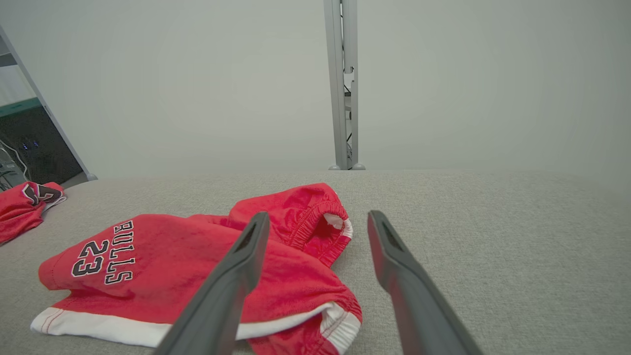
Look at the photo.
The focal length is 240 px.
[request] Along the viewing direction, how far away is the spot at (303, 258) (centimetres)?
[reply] 16.9 cm
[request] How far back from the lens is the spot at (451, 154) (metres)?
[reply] 0.670 m
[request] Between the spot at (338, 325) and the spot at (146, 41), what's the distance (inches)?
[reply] 33.2 in
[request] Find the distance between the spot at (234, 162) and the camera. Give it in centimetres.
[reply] 80.2 cm
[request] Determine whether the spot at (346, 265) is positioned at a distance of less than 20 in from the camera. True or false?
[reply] True
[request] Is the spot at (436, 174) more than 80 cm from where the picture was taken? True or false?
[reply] False
